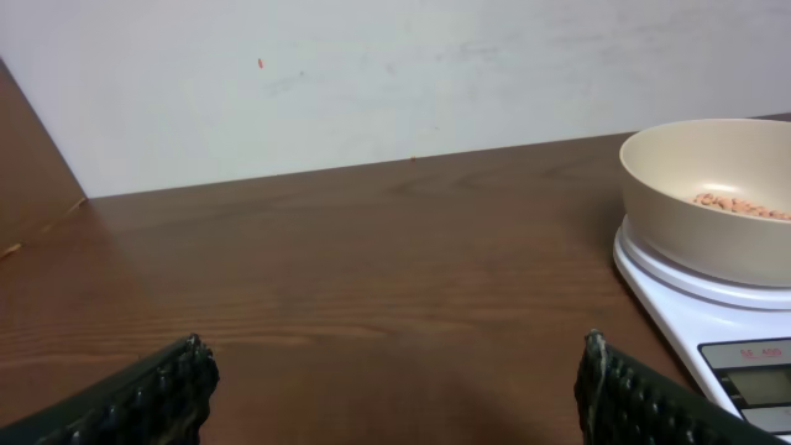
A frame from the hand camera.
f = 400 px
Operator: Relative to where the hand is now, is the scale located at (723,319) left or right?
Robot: It's right for the scale located at (723,319).
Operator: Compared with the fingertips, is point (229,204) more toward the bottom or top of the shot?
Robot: Point (229,204) is nearer the top of the shot than the fingertips.
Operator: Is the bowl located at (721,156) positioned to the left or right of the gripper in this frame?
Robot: Pretty sure it's right.
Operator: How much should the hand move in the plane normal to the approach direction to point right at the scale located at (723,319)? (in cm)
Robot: You'd move 21.4 cm right and 9.8 cm down.
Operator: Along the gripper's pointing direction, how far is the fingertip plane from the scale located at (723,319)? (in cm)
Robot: Looks like 13.5 cm.
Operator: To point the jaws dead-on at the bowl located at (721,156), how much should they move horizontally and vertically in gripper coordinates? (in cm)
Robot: Go 27.3 cm right and 2.4 cm down.
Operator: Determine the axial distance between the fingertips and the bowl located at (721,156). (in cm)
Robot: Still 25.5 cm.
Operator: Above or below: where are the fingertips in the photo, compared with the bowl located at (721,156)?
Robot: The fingertips appear below the bowl located at (721,156) in the photo.
